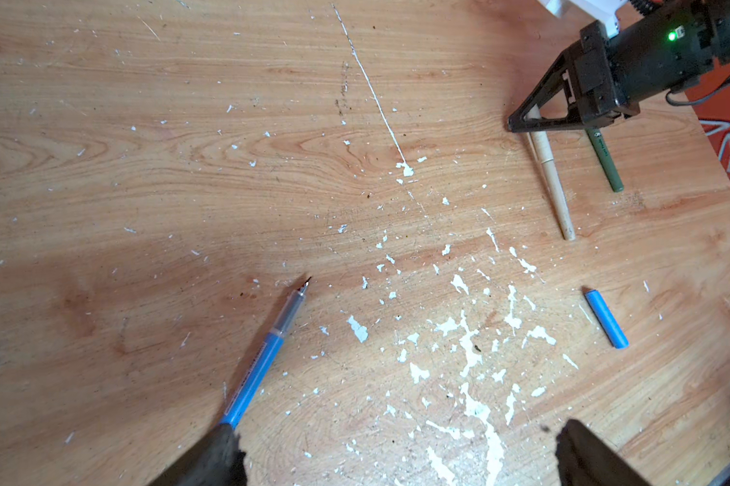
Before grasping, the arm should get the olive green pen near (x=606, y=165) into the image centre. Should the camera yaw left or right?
Right
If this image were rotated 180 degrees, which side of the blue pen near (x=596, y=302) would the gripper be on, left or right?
Right
